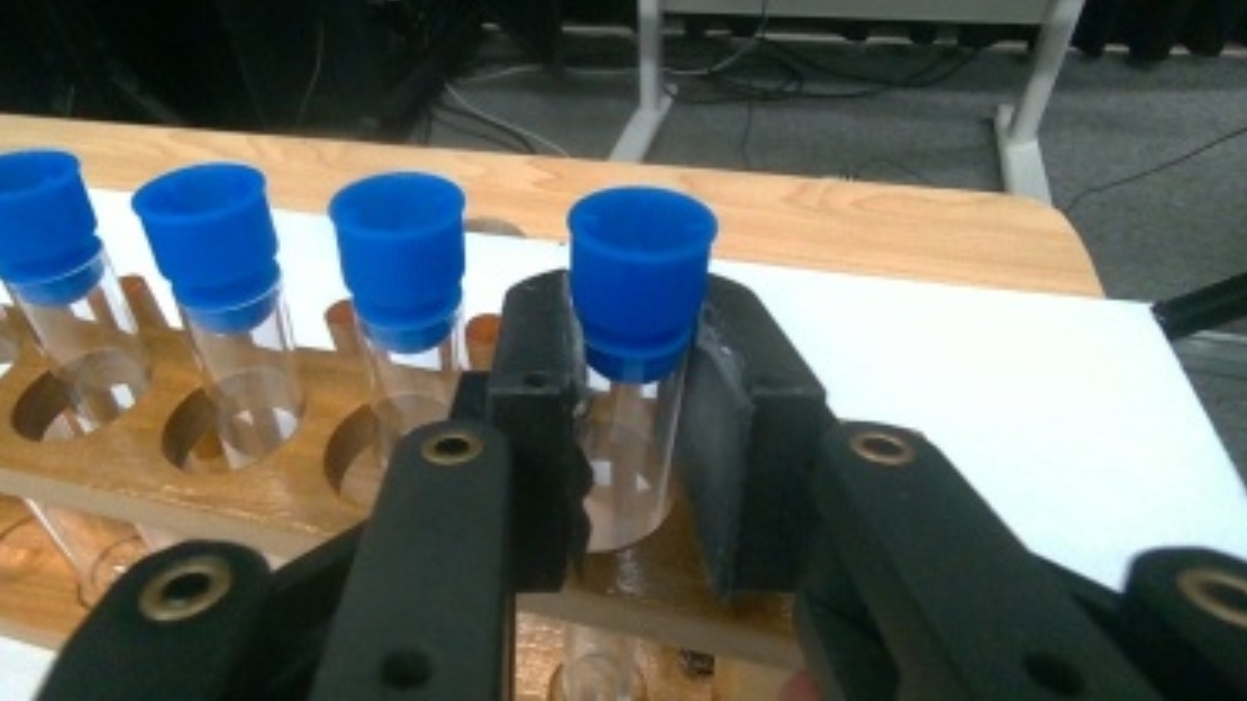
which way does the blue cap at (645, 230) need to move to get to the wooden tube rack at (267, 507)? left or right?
left
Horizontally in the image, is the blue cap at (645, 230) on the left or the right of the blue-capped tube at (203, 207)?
right
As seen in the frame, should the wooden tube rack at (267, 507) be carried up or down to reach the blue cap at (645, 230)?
up
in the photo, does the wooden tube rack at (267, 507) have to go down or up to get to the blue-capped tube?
up
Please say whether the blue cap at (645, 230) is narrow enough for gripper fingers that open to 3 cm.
yes
